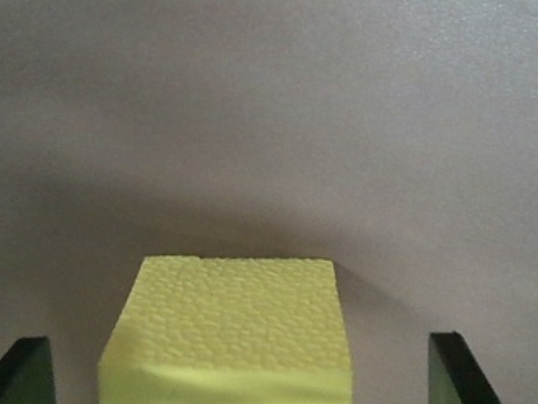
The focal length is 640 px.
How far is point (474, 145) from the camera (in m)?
0.198
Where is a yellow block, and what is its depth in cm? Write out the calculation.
Location: (223, 373)
Edge pixels: (99, 381), (350, 381)
Size in the image = 350 − 99 = 251 px
Actual size ≈ 5.8 cm
Depth = focal length × actual size / size in the image = 640 × 5.8 / 251 = 14.8 cm
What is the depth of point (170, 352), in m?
0.152
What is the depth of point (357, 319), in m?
0.209
